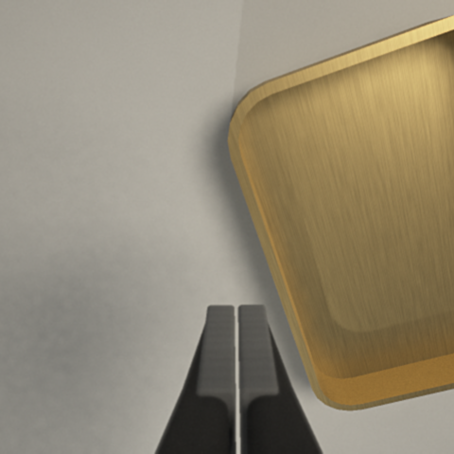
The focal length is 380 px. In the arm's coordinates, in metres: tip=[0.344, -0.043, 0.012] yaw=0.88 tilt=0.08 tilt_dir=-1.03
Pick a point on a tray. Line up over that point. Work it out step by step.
Tray: pixel (399, 209)
Going straight down, the gripper lands at: (240, 209)
Offset right in the picture ~ 0.073 m
Offset up in the picture ~ 0.001 m
Picture right, in the arm's axes = (cos(yaw), sin(yaw)) = (cos(0.88), sin(0.88)) = (0.637, 0.771)
Picture up, in the arm's axes = (-sin(yaw), cos(yaw)) = (-0.771, 0.637)
Move = offset right * picture right + offset up * picture up = 0.073 * (0.637, 0.771) + 0.001 * (-0.771, 0.637) = (0.046, 0.057) m
Goal = tip + move = (0.344, -0.043) + (0.046, 0.057) = (0.390, 0.014) m
Distance to move = sqrt(0.046**2 + 0.057**2) = 0.073 m
Lined up to begin with (within 0.02 m)? 0.073 >= 0.02, so no
